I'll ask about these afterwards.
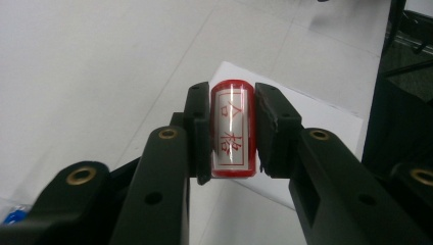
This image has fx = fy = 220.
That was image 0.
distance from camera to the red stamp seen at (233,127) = 10 cm
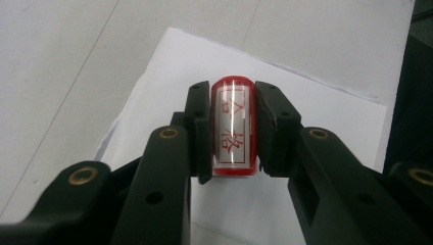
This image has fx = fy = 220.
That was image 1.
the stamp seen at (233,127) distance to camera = 10 cm
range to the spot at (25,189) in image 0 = 18 cm
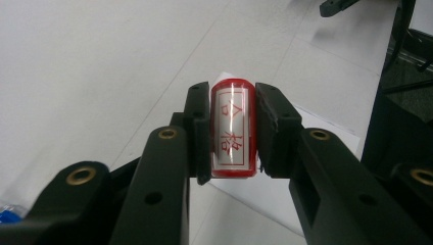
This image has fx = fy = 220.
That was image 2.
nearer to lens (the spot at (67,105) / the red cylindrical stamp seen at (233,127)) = the red cylindrical stamp seen at (233,127)
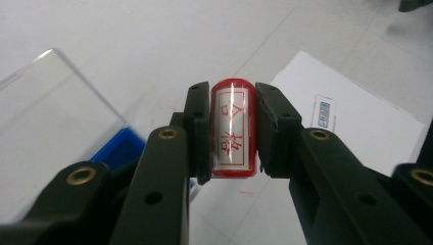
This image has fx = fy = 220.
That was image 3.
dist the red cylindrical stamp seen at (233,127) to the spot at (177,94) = 14 cm
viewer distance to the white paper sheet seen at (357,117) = 23 cm
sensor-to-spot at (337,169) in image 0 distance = 6 cm
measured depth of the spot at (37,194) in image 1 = 12 cm
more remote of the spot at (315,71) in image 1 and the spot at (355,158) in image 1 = the spot at (315,71) in image 1
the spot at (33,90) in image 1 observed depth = 14 cm
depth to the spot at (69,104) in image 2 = 21 cm
